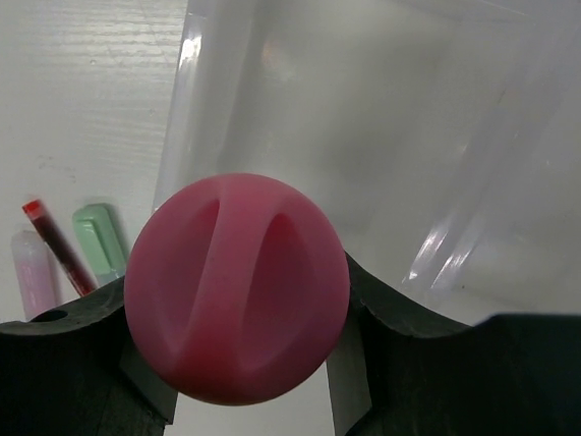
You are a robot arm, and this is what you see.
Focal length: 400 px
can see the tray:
true
